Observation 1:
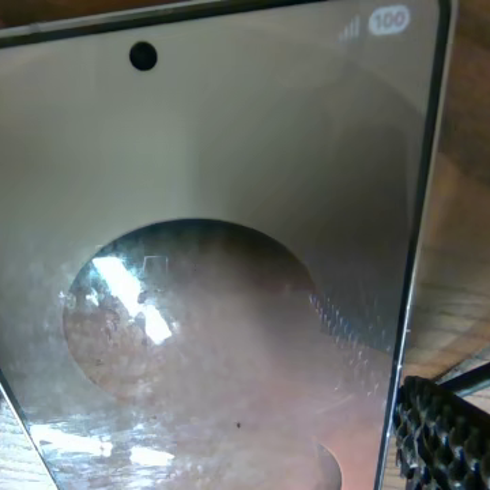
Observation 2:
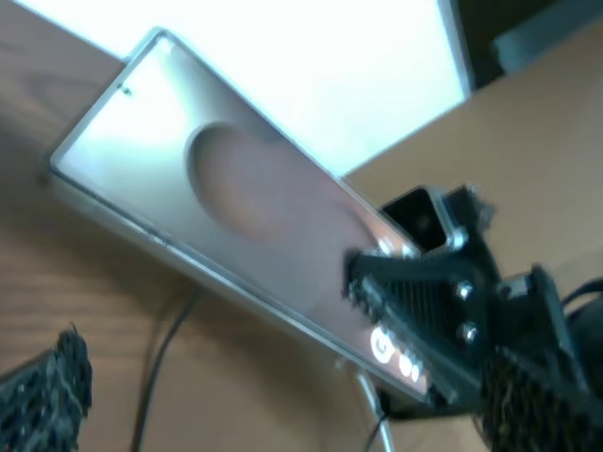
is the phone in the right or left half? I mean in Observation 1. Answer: left
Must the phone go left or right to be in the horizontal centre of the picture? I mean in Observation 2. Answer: right
